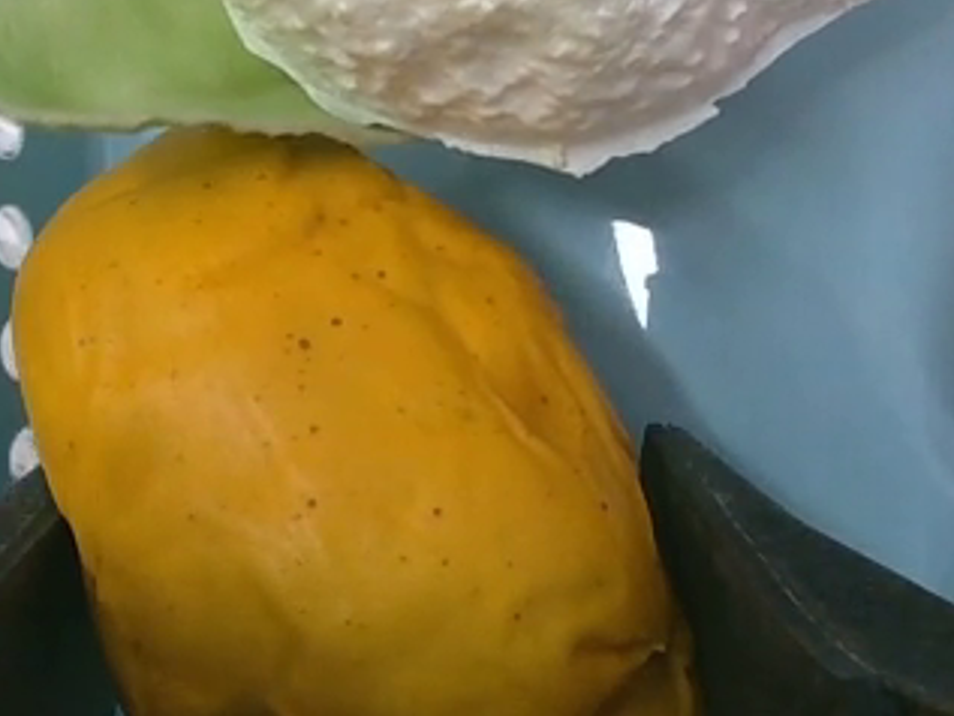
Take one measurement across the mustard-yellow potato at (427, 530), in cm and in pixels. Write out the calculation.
True size ~ 5.3 cm
Opposite edges: (103, 639), (637, 461)
Size in the image = sqrt((637 - 103)**2 + (639 - 461)**2) = 563 px
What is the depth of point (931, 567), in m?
0.149
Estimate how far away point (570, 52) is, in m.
0.090
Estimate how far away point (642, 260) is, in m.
0.156
